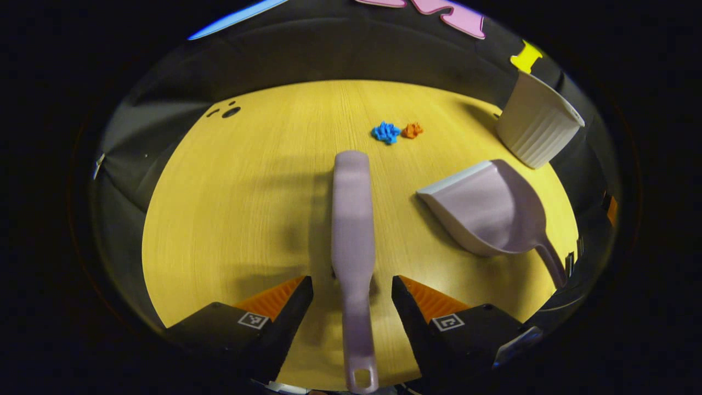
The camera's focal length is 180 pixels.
How far off is the lilac dustpan at [482, 208] from whoever took this picture?
Answer: 21.1 cm.
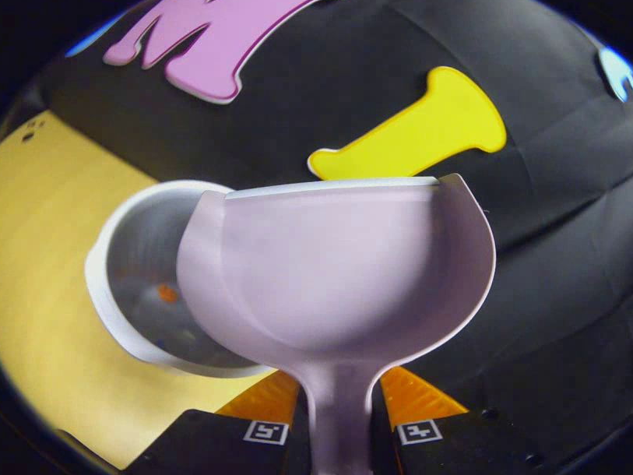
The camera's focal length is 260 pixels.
How far off is the dustpan at [339, 272] from whoever took this picture?
Answer: 15.7 cm.
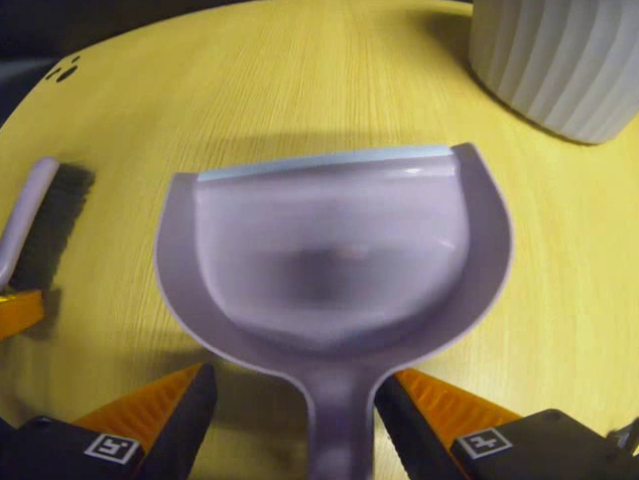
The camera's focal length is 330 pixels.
How far off is the spot at pixel [340, 310] from whoever took this picture?
Answer: 17.8 cm.
